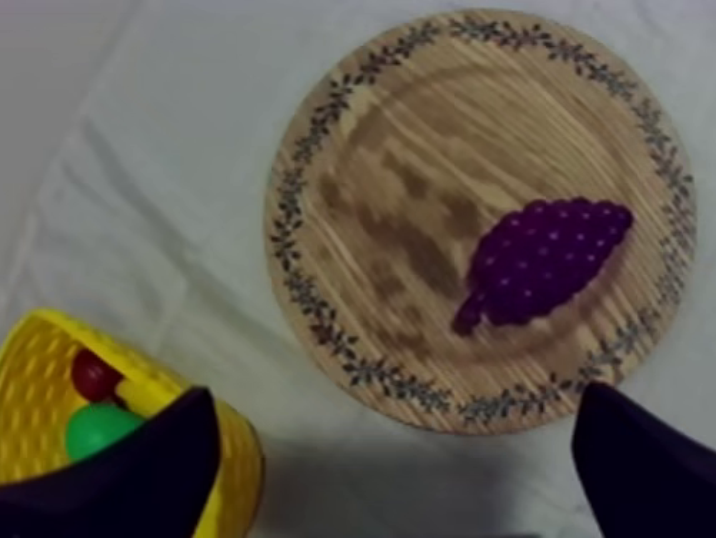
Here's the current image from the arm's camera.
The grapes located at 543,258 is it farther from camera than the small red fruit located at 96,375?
no

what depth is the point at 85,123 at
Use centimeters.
53.0 cm

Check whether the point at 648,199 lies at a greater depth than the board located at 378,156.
no

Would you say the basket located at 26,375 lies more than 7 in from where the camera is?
yes

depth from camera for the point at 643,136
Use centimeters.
37.1 cm

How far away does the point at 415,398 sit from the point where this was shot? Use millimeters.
394 mm

